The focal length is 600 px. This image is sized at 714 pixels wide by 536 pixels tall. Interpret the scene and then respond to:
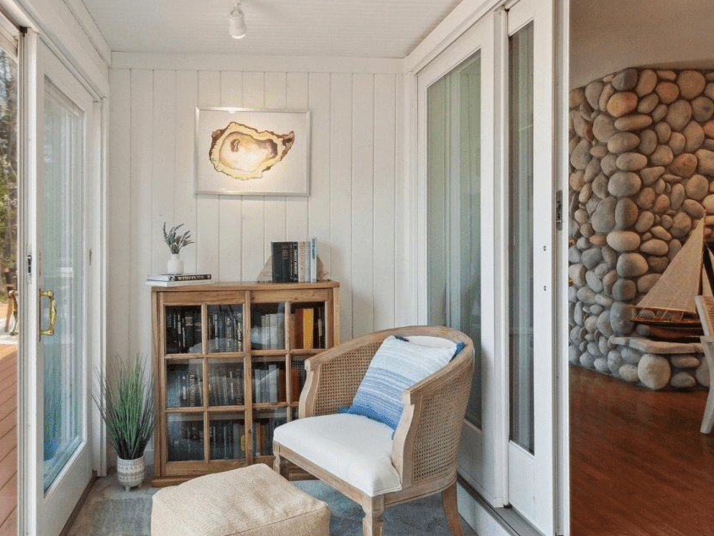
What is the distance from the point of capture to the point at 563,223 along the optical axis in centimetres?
234

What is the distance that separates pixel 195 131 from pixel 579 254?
12.9ft

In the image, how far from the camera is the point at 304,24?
3.01m

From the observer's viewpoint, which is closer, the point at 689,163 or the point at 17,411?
the point at 17,411

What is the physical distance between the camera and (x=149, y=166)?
10.8ft

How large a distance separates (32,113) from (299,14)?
4.58ft

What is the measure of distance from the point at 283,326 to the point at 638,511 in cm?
177

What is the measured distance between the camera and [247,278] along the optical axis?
3.43 meters

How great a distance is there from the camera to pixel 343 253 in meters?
3.58

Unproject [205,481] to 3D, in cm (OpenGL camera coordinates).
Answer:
(-59, -83, -225)

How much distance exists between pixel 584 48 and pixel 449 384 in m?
3.14

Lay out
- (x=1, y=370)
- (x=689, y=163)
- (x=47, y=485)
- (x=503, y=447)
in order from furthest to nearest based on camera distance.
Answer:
1. (x=689, y=163)
2. (x=503, y=447)
3. (x=47, y=485)
4. (x=1, y=370)

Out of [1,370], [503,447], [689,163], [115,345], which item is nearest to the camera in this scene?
[1,370]

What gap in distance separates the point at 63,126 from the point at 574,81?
4.44 meters

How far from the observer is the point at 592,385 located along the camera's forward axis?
5.49 metres

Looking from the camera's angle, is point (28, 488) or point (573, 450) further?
point (573, 450)

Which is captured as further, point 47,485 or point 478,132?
point 478,132

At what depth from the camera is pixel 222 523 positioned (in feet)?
6.28

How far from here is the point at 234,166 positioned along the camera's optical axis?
11.1ft

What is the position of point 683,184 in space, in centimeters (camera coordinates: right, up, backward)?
(259, 67, -554)

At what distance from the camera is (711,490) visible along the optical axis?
3.11 metres

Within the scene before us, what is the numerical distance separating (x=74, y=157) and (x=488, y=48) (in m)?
1.89

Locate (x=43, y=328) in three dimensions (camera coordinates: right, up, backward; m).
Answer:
(-1.16, -0.22, -2.07)
